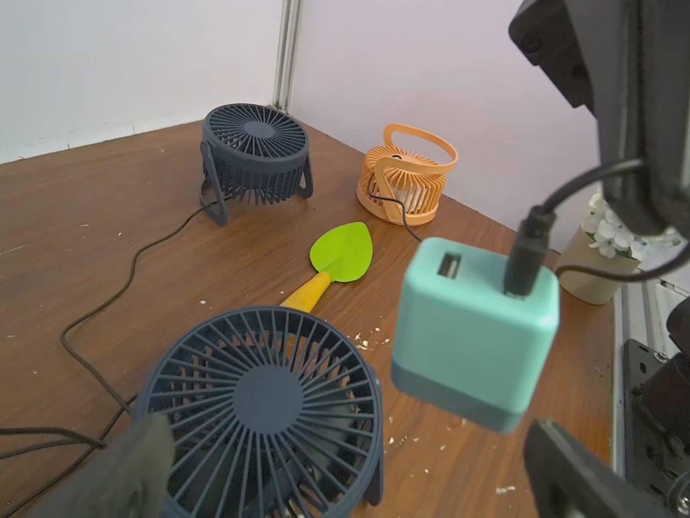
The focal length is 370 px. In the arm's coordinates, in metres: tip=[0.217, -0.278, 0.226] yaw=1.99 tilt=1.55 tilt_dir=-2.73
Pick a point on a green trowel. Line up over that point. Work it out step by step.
Green trowel: pixel (342, 252)
Spot straight below the gripper: below the image
Offset right in the image ~ 0.028 m
Offset up in the image ~ 0.313 m
Image right, in the arm's axes = (cos(yaw), sin(yaw)) = (cos(1.99), sin(1.99)) = (-0.407, 0.913)
Image up, in the arm's axes = (-sin(yaw), cos(yaw)) = (-0.913, -0.407)
Move = offset right * image right + offset up * image up = 0.028 * (-0.407, 0.913) + 0.313 * (-0.913, -0.407) = (-0.297, -0.102) m
Target = tip + move = (0.217, -0.278) + (-0.297, -0.102) = (-0.080, -0.380) m
Length of the move = sqrt((-0.297)**2 + (-0.102)**2) = 0.314 m
Lined up before moving (within 0.02 m)? 0.314 >= 0.02, so no
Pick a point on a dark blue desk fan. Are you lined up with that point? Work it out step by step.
Dark blue desk fan: pixel (268, 401)
Spot straight below the gripper: below the image
Offset right in the image ~ -0.025 m
Offset up in the image ~ 0.069 m
Image right, in the arm's axes = (cos(yaw), sin(yaw)) = (cos(1.99), sin(1.99)) = (-0.407, 0.913)
Image up, in the arm's axes = (-sin(yaw), cos(yaw)) = (-0.913, -0.407)
Move = offset right * image right + offset up * image up = -0.025 * (-0.407, 0.913) + 0.069 * (-0.913, -0.407) = (-0.053, -0.051) m
Target = tip + move = (0.217, -0.278) + (-0.053, -0.051) = (0.164, -0.329) m
Length of the move = sqrt((-0.053)**2 + (-0.051)**2) = 0.074 m
Lined up (within 0.02 m)? 0.074 >= 0.02, so no
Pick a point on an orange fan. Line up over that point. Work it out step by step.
Orange fan: pixel (408, 180)
Spot straight below the gripper: below the image
Offset right in the image ~ 0.110 m
Offset up in the image ~ 0.409 m
Image right, in the arm's axes = (cos(yaw), sin(yaw)) = (cos(1.99), sin(1.99)) = (-0.407, 0.913)
Image up, in the arm's axes = (-sin(yaw), cos(yaw)) = (-0.913, -0.407)
Move = offset right * image right + offset up * image up = 0.110 * (-0.407, 0.913) + 0.409 * (-0.913, -0.407) = (-0.418, -0.066) m
Target = tip + move = (0.217, -0.278) + (-0.418, -0.066) = (-0.201, -0.344) m
Length of the move = sqrt((-0.418)**2 + (-0.066)**2) = 0.423 m
Lined up before moving (within 0.02 m)? 0.423 >= 0.02, so no
